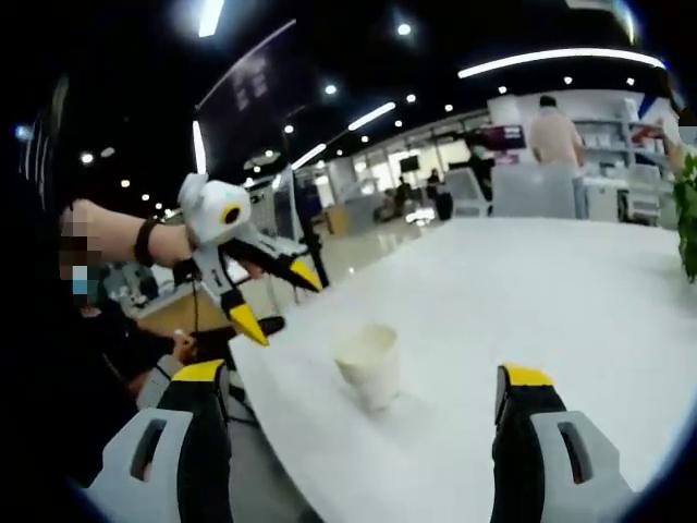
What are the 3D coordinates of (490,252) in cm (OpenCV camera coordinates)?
(41.2, -4.2, 64.7)

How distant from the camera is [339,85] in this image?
3076 millimetres

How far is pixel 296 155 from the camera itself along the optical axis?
563.3 centimetres

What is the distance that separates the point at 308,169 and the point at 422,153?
3.003m

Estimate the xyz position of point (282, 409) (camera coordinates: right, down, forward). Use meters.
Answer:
(-0.121, 0.226, 0.298)

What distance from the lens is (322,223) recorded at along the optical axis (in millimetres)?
6108

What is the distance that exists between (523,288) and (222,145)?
3.374ft

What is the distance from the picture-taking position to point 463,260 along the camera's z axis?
643 mm

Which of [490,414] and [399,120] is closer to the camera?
[490,414]

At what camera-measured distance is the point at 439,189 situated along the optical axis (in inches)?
177.72

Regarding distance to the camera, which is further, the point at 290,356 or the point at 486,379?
the point at 290,356

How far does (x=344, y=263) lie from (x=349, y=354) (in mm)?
3610

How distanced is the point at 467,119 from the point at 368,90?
259.3cm

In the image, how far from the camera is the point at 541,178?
77.4cm

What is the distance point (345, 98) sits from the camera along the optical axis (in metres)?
3.570

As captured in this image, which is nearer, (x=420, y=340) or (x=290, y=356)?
(x=420, y=340)

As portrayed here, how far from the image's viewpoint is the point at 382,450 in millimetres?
204

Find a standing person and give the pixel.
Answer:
(554, 136)
